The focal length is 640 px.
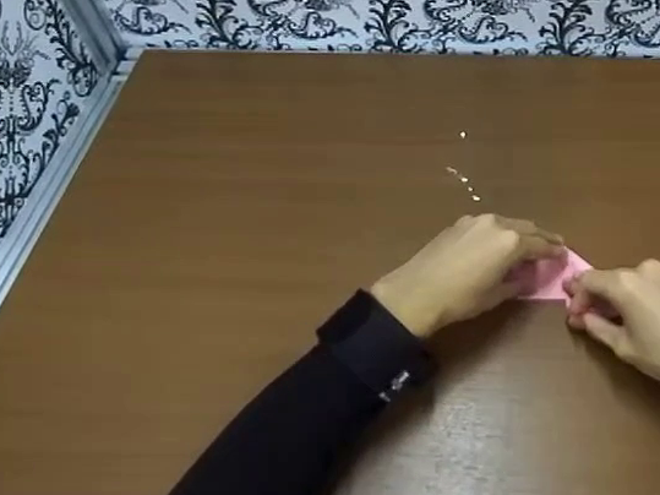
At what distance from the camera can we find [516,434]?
0.546m

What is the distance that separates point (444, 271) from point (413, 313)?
44 mm

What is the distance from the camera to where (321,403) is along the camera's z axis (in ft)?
1.728

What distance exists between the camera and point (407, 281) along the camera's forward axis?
1.754ft

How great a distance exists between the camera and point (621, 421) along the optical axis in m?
0.533

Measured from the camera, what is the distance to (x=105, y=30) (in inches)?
37.27

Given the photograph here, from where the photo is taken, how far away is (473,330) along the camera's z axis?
61.8 centimetres

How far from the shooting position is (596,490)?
50.4 cm

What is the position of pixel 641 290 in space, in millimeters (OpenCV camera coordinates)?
(249, 38, 485)

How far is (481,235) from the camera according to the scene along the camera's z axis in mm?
542

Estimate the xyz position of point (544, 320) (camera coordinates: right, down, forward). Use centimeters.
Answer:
(20.7, 7.3, 60.6)

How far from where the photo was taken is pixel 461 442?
21.77 inches

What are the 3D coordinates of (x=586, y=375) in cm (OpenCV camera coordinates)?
(23.3, 11.9, 56.7)
